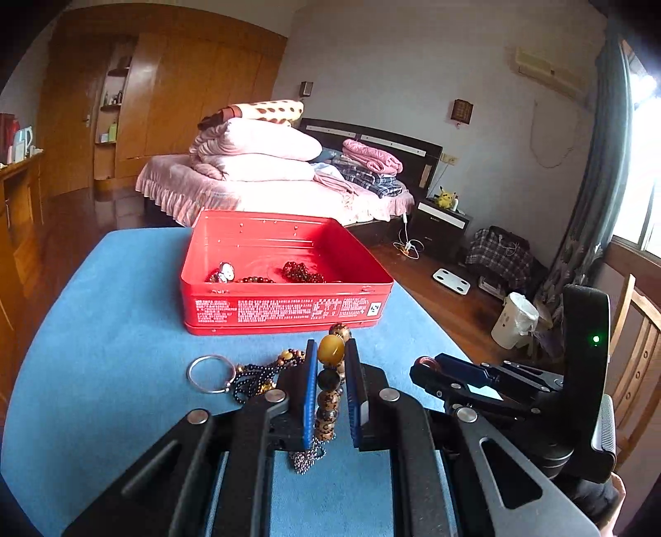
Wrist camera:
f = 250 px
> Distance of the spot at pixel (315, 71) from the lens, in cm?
I'd estimate 257.8 cm.
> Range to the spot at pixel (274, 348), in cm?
The spot at pixel (274, 348) sits about 26.1 cm away.
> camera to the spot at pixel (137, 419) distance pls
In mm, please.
Maybe 142 mm.
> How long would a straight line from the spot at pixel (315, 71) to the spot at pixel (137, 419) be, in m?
Around 3.841 m.
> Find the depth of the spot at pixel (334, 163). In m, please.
Maybe 1.918 m.
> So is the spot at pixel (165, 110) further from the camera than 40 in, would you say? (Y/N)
Y
